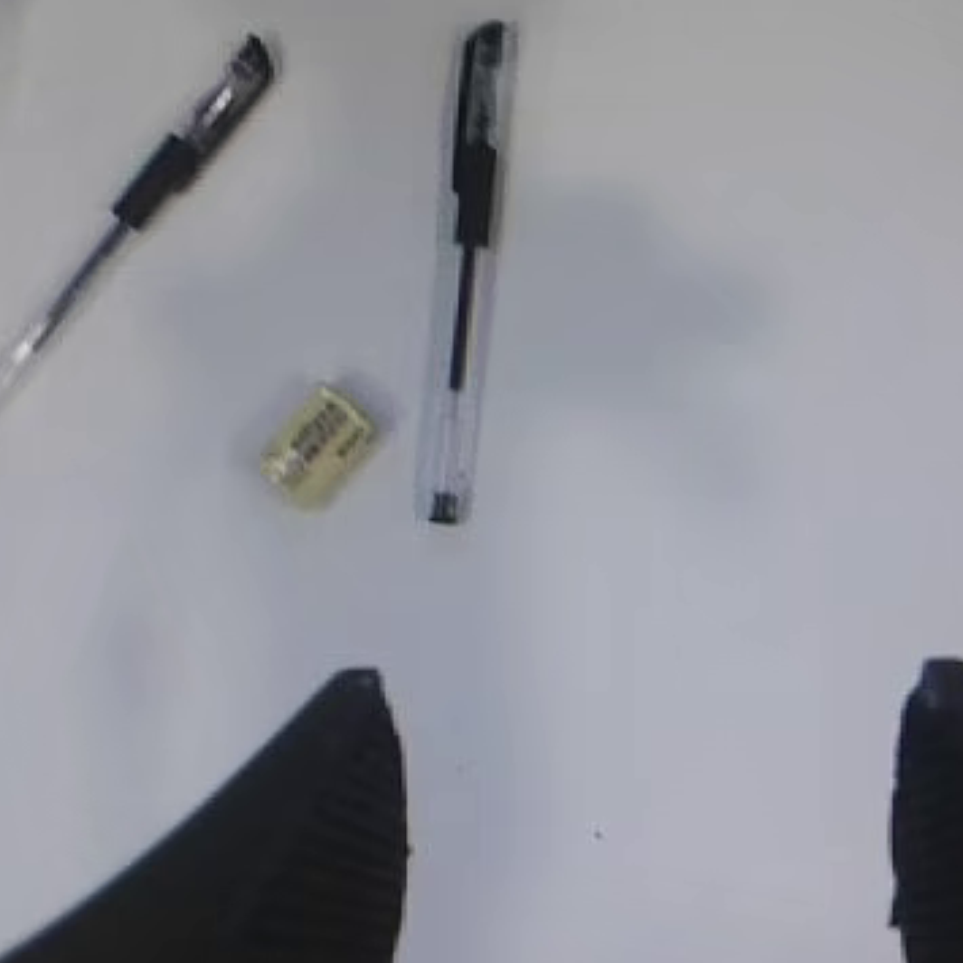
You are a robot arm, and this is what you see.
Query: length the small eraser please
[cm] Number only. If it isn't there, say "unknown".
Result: 3.4
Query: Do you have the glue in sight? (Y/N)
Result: N.
